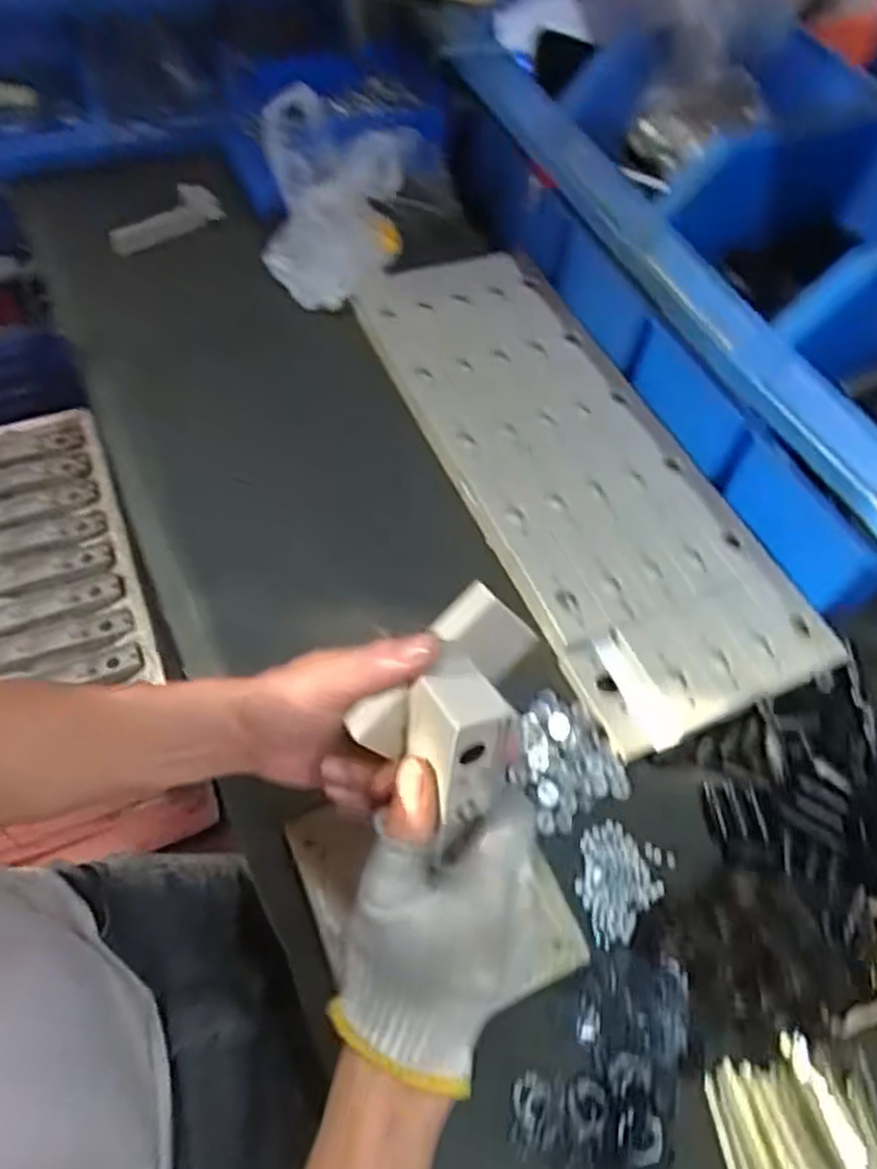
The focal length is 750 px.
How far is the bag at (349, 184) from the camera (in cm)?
76.8
